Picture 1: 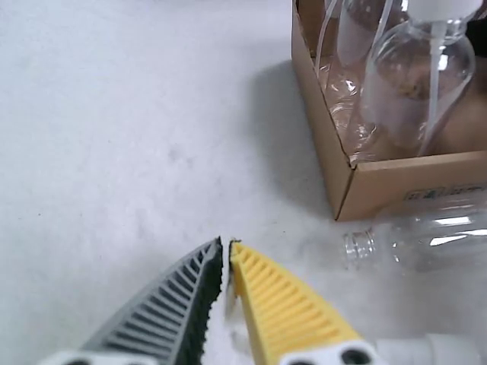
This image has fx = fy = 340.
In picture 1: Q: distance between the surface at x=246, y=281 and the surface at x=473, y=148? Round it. Just about 18 cm.
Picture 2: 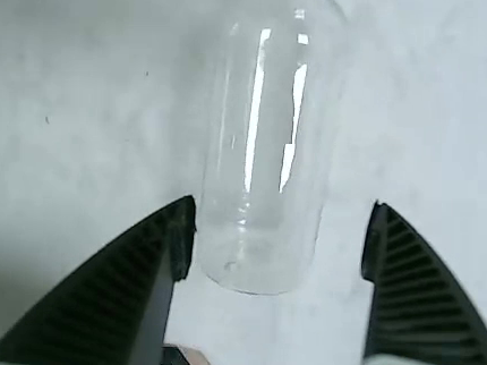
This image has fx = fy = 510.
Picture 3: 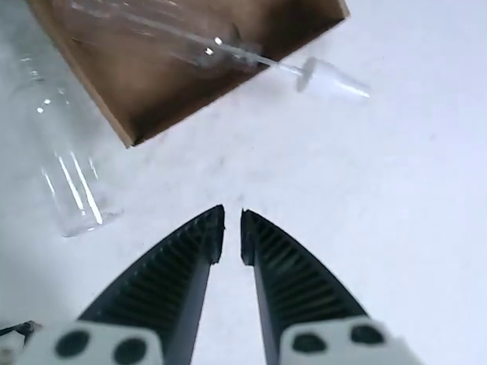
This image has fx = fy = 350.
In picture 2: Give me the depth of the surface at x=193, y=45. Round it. That's 18 cm.
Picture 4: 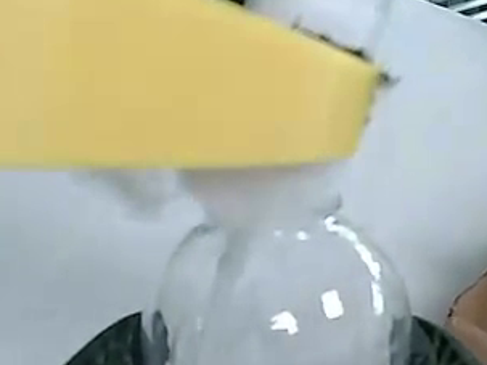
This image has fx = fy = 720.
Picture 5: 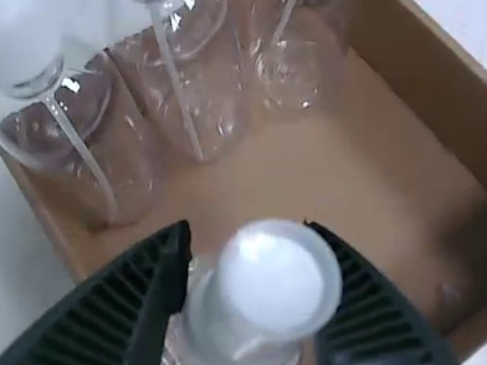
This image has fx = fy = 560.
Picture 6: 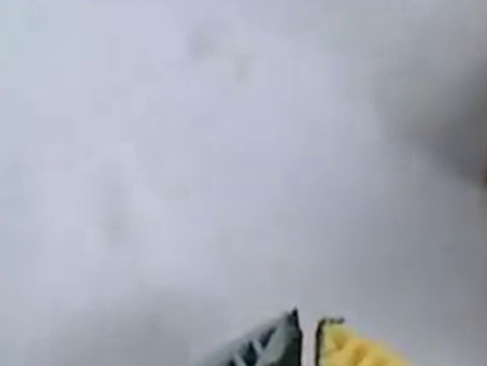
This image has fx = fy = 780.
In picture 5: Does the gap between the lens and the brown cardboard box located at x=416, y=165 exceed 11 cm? yes
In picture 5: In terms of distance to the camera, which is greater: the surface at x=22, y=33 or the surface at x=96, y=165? The surface at x=96, y=165 is further away.
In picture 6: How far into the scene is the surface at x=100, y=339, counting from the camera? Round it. 19 cm from the camera.
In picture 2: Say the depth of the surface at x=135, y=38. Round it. Its depth is about 17 cm.
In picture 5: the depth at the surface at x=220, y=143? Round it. Approximately 24 cm.
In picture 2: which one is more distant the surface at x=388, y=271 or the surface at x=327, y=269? The more distant is the surface at x=327, y=269.
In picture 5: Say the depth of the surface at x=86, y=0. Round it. It's about 29 cm away.
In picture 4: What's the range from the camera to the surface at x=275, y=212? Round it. Roughly 11 cm from the viewpoint.
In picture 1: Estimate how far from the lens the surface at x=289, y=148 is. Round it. About 23 cm.
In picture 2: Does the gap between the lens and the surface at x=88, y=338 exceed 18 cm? no
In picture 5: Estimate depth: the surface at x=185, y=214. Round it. Around 25 cm.
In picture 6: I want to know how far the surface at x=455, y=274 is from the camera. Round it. 18 cm.
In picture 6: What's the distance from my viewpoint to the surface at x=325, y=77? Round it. Roughly 21 cm from the viewpoint.
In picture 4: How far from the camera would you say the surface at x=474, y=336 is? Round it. 23 cm, roughly.
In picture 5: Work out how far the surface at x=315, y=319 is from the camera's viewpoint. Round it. 10 cm.
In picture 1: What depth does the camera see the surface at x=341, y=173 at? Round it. 17 cm from the camera.
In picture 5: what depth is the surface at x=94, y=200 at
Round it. It's 21 cm away.
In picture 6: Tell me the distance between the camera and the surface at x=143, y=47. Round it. Roughly 23 cm.
